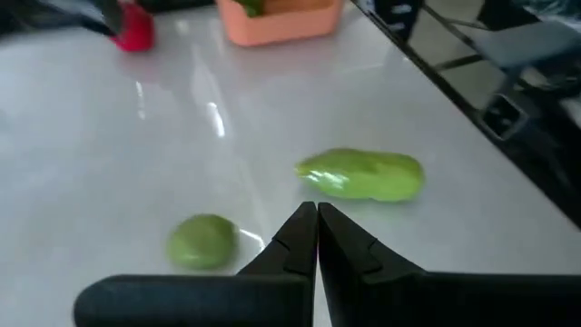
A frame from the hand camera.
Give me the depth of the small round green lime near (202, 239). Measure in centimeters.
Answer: 23.8 centimeters
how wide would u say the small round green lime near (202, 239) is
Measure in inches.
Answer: 2.2 inches
